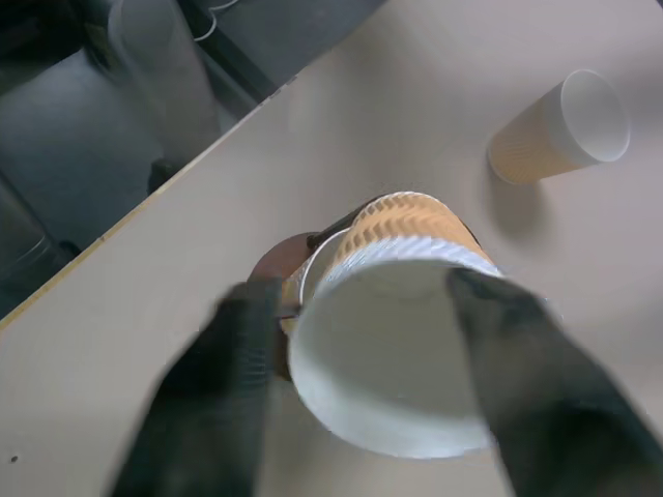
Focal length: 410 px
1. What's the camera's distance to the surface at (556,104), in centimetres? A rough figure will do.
approximately 29 centimetres
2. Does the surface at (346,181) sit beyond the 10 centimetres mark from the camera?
yep
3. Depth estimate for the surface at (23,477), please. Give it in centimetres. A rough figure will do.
approximately 22 centimetres
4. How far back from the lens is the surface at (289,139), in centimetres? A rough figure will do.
approximately 30 centimetres
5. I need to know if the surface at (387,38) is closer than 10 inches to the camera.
nope
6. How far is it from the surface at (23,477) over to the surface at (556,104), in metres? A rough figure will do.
approximately 0.40 metres
